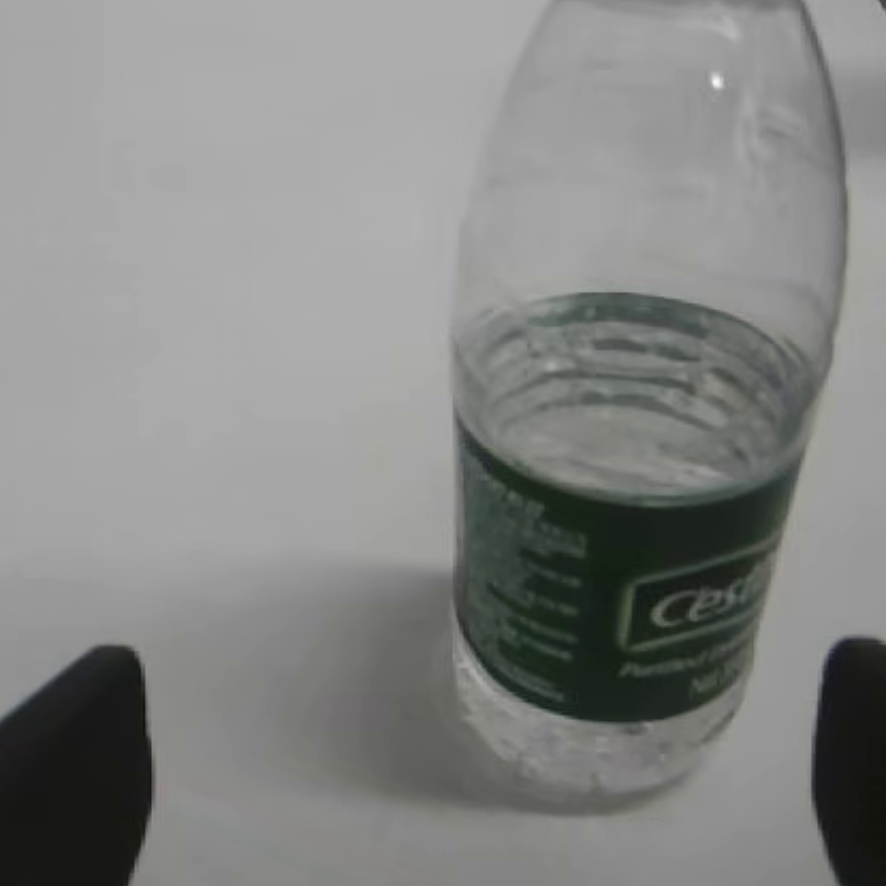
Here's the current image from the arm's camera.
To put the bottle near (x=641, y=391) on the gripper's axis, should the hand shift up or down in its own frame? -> Up
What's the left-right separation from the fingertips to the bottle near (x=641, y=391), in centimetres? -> Right by 2.3 centimetres
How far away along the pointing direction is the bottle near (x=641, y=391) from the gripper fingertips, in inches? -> 1.5 inches
